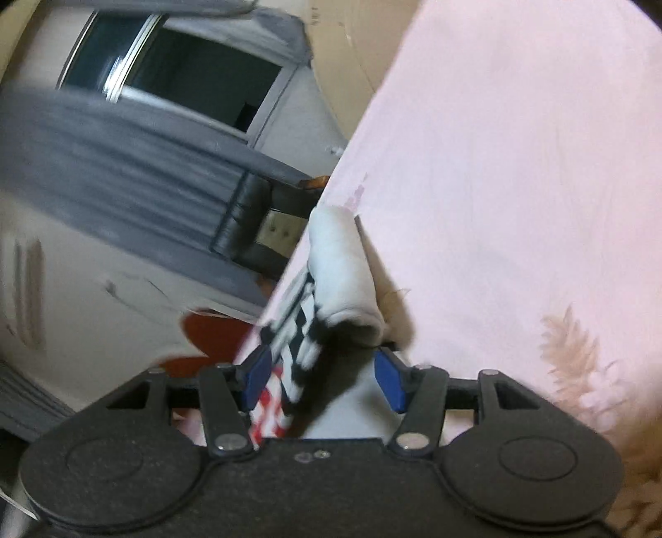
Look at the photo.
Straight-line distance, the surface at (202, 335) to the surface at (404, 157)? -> Roughly 70.2 inches
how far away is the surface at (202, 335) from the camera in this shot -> Roughly 70.6 inches
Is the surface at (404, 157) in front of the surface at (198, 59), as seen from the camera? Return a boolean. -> True
